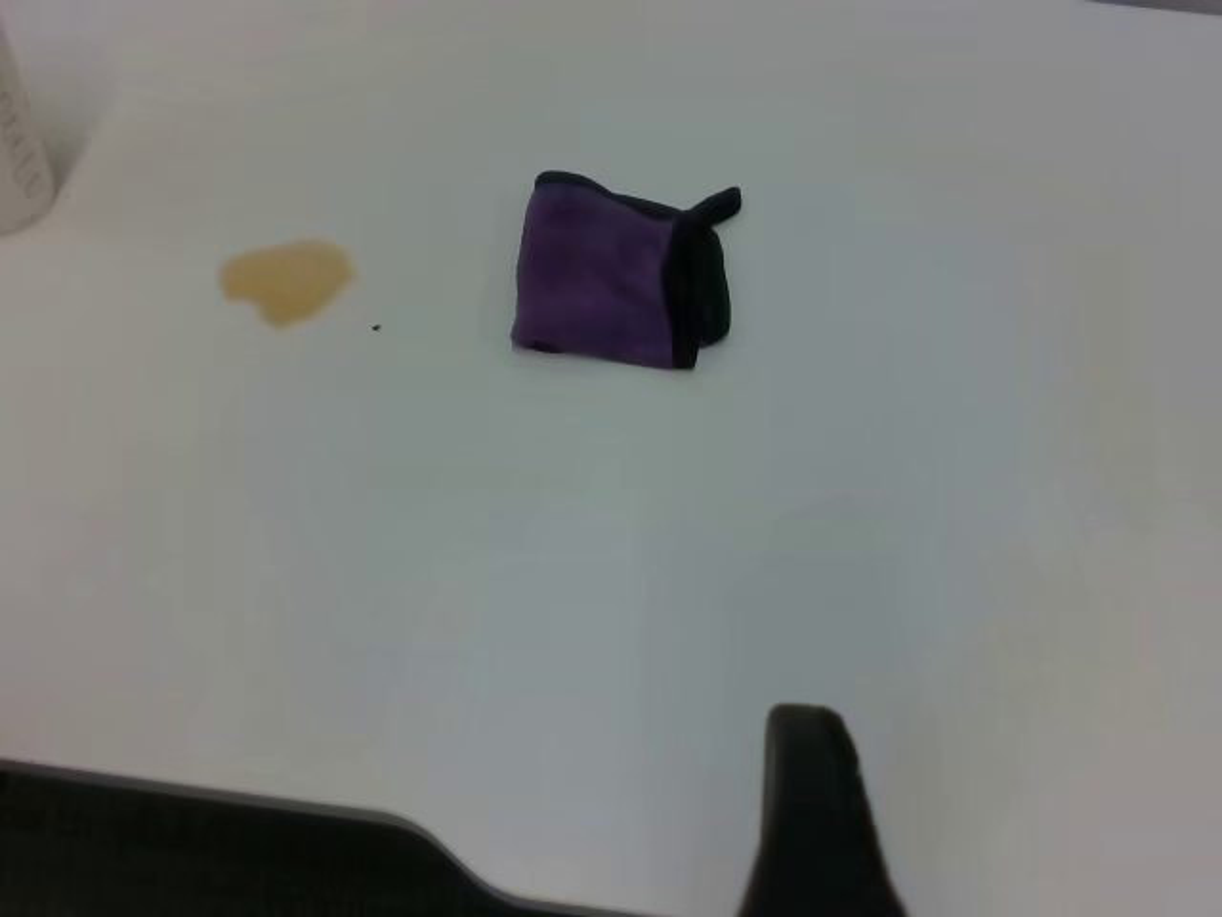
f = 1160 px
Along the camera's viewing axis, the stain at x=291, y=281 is 614mm out.
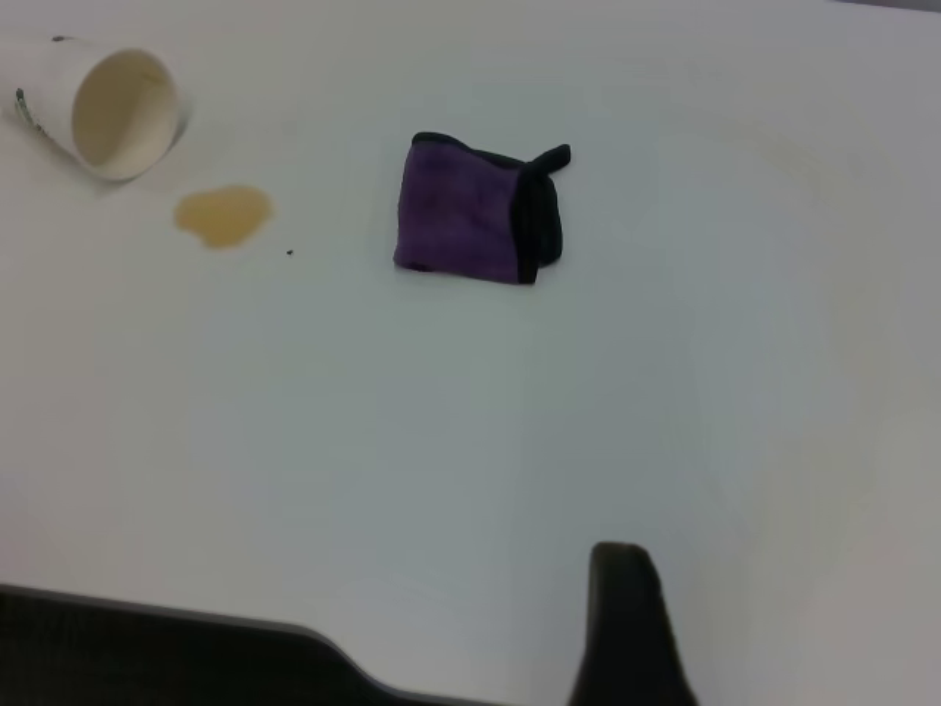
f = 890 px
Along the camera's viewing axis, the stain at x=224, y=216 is 615mm out.
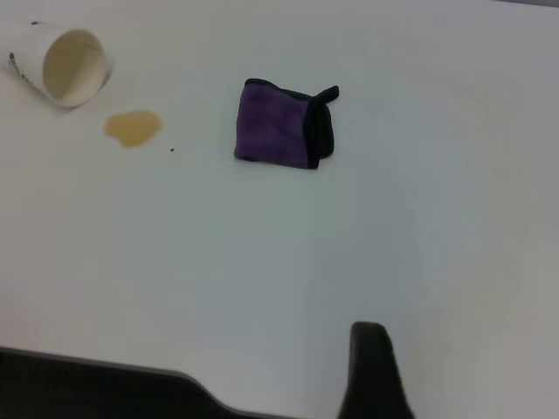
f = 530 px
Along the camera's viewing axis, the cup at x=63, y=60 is 616mm out.
